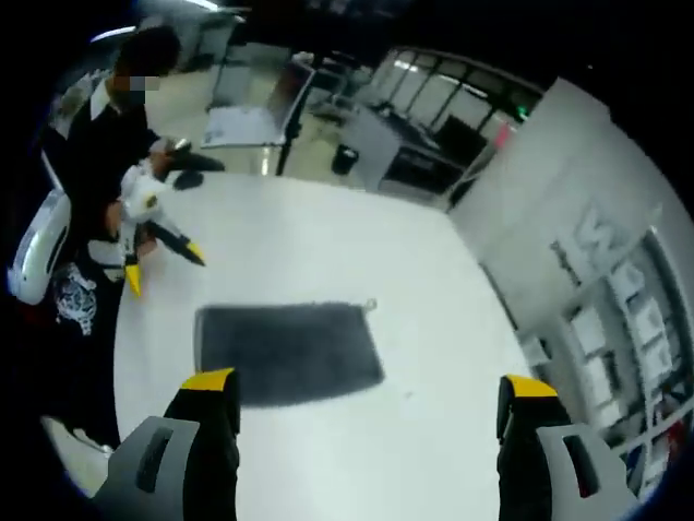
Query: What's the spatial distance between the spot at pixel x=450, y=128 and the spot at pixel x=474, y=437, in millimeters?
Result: 4357 millimeters.
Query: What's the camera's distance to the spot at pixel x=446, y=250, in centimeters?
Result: 87.1 centimeters.
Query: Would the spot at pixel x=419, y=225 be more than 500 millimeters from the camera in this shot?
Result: Yes.
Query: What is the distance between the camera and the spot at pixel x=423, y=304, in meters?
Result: 0.625 meters.
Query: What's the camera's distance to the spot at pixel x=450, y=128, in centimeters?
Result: 334.2 centimeters.
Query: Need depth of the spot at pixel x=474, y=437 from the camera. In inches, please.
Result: 15.5 inches.
